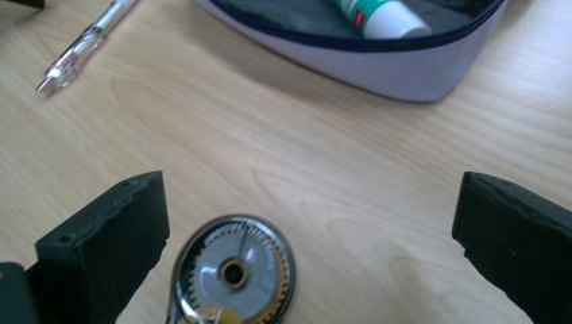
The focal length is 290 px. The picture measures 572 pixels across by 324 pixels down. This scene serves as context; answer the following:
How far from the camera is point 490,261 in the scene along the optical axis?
0.077 m

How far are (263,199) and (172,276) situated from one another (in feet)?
0.171

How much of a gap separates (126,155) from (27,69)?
0.430 feet

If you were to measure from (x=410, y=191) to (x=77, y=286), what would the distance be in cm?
12.8

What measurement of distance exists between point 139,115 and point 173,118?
0.91 inches

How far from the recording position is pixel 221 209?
0.142 metres

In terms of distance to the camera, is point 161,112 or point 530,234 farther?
point 161,112

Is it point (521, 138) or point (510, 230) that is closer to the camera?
point (510, 230)

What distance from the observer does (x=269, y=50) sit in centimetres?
19.7

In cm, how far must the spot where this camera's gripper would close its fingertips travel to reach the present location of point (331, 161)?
4.1

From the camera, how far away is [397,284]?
0.384 feet

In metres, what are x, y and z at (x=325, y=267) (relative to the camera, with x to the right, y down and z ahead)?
(0.017, 0.044, 0.123)

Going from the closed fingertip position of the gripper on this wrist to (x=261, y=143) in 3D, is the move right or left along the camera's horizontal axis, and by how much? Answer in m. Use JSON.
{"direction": "left", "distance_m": 0.022}

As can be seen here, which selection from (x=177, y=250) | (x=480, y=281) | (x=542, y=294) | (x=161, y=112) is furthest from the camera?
(x=161, y=112)

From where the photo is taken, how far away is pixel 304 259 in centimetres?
12.6

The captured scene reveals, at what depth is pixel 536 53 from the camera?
170 millimetres

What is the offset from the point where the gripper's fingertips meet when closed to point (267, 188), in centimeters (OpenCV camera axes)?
(-1.7, 0.4, 3.3)

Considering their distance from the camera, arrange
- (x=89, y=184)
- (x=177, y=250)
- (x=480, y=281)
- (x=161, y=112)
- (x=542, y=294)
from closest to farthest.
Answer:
(x=542, y=294), (x=480, y=281), (x=177, y=250), (x=89, y=184), (x=161, y=112)

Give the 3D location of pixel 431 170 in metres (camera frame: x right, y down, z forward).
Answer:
(0.070, 0.004, 0.140)

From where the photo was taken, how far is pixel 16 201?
15.8 centimetres

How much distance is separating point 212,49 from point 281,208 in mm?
130

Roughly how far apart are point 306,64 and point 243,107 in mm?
45

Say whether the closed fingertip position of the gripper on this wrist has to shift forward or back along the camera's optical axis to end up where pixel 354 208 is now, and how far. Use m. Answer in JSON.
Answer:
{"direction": "forward", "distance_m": 0.023}

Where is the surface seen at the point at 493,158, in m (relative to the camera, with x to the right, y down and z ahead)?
(0.100, -0.002, 0.140)

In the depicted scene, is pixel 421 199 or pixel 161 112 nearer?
pixel 421 199

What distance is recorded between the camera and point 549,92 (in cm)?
15.5

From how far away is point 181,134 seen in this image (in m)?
0.169
